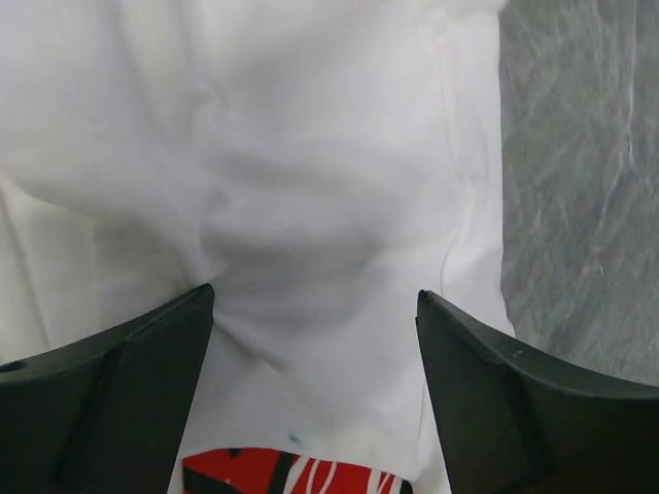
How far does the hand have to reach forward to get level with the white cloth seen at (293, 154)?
56 millimetres
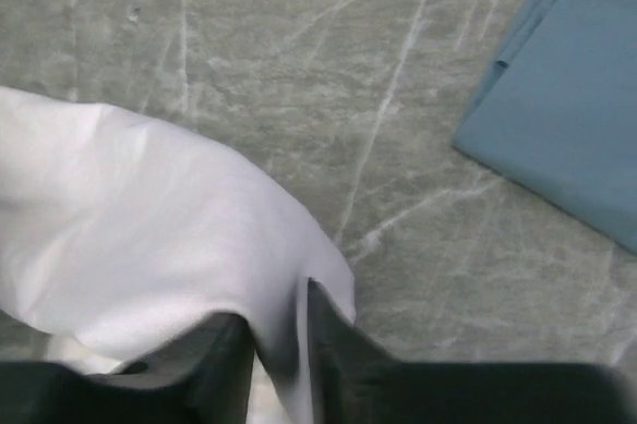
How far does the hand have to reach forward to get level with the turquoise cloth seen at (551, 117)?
222 millimetres
